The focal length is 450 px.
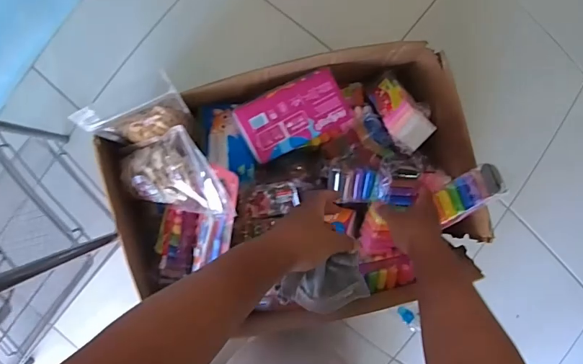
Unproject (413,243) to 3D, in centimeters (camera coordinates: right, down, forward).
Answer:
(15.2, 7.6, 53.6)

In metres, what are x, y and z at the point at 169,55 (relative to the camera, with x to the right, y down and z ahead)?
(-0.235, -0.244, 0.810)

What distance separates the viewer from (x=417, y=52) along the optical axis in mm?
665

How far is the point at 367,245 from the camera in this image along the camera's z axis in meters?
0.697

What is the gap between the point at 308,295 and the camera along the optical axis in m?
0.500

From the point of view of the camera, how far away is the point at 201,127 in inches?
27.70

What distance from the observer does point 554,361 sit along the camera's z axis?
0.873m

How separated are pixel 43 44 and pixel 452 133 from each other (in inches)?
31.56

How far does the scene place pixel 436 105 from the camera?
0.685 m

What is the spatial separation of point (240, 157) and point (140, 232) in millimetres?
201

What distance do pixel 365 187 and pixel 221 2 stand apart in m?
0.461

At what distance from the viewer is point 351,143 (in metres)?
0.686

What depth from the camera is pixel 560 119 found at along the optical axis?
0.856 m

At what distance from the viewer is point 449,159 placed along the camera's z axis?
698mm

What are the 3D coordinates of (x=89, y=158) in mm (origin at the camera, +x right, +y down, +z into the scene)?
(-385, -46, 782)

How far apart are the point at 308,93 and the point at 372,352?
1.748 feet
